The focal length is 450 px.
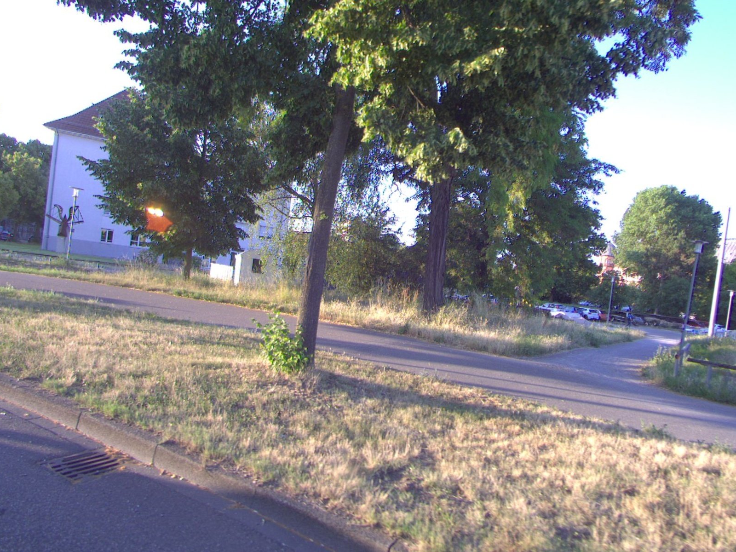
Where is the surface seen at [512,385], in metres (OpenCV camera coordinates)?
(2.50, 1.83, 7.71)

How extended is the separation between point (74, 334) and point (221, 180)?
14.4 meters

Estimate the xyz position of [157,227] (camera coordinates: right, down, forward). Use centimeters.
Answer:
(-760, -166, 1682)

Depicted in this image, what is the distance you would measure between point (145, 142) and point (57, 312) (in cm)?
821

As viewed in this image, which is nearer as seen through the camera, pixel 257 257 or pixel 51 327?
pixel 51 327

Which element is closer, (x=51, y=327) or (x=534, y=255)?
(x=51, y=327)

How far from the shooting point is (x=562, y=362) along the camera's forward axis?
1095 cm

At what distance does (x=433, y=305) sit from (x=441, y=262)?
1464mm

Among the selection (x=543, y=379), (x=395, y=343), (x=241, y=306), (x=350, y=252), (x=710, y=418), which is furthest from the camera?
(x=350, y=252)

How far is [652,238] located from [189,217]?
82484mm

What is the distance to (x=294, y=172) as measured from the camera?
8.20m

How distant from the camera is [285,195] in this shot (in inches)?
903

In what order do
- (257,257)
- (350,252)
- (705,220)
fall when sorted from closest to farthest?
1. (350,252)
2. (257,257)
3. (705,220)

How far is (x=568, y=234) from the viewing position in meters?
21.3

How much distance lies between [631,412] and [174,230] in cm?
1503

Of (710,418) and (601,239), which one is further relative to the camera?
(601,239)

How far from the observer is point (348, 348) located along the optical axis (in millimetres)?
9148

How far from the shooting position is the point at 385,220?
25.3 m

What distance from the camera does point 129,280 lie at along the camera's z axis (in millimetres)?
17260

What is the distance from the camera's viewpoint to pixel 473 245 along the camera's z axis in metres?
23.2

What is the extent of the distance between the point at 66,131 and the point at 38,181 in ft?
116

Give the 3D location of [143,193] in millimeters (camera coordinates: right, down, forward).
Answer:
(-7398, -2607, 15387)

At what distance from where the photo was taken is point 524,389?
24.8ft
